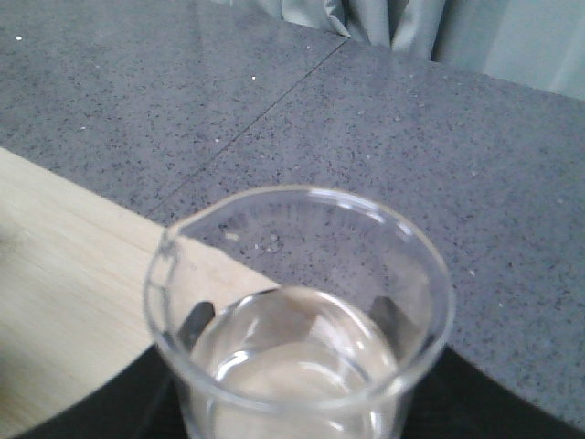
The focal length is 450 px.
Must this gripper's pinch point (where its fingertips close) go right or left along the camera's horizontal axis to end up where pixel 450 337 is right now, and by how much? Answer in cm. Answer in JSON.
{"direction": "right", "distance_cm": 7.3}

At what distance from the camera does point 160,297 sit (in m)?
0.074

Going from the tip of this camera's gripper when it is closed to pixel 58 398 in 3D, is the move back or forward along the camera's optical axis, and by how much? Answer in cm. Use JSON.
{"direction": "forward", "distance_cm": 4.5}

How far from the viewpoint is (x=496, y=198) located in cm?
29.3

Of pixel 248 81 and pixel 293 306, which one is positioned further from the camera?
pixel 248 81

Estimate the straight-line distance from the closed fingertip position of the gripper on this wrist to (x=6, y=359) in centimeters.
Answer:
12.5

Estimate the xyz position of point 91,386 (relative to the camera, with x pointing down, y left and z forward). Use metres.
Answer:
(0.065, 0.075, 0.167)

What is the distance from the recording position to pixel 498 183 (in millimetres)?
306

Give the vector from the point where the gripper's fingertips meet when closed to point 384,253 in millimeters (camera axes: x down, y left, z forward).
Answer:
(-17, -30, 36)

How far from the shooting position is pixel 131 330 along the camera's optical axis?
0.604ft

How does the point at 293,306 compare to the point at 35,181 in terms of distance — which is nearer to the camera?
the point at 293,306

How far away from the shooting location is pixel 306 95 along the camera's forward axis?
37.6cm

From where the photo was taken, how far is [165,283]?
0.251 ft

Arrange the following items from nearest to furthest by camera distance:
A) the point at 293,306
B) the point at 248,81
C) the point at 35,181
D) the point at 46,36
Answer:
the point at 293,306, the point at 35,181, the point at 248,81, the point at 46,36

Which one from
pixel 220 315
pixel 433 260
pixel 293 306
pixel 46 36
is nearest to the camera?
pixel 293 306

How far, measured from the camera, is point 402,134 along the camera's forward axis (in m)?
0.342

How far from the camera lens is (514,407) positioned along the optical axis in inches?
2.69

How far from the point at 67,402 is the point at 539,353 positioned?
202 millimetres

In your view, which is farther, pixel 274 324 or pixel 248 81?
pixel 248 81

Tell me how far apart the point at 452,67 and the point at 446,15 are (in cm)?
5.0

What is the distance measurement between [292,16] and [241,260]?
1.367 ft

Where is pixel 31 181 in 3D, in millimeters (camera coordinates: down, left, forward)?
(-15, 143, 244)

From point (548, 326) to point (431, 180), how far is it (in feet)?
0.380

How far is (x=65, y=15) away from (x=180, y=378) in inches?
19.36

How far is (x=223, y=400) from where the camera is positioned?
0.078 meters

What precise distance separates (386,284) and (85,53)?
377 mm

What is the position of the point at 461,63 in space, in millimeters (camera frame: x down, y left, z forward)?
(-150, -169, 462)
